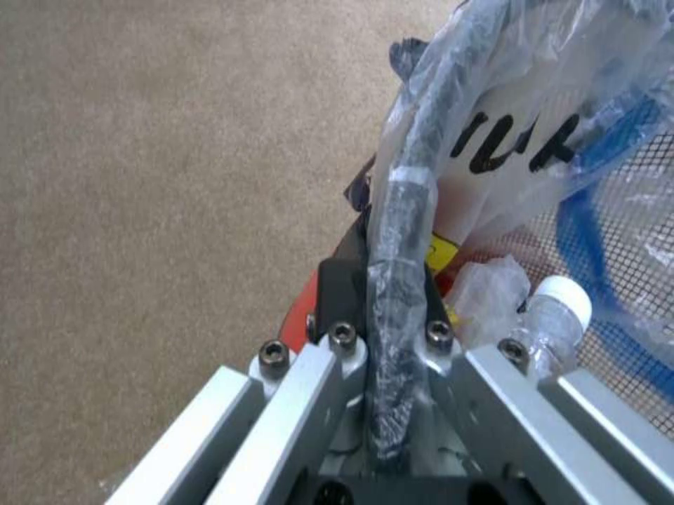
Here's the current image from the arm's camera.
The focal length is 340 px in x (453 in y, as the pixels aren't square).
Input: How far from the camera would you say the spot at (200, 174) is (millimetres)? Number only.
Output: 521
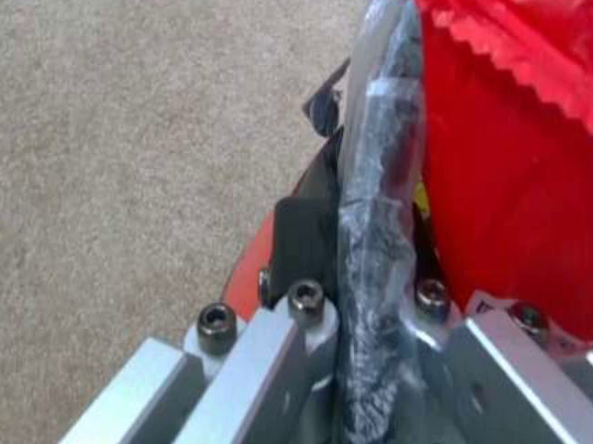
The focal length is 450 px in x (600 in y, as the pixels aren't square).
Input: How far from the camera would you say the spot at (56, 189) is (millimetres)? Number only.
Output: 394
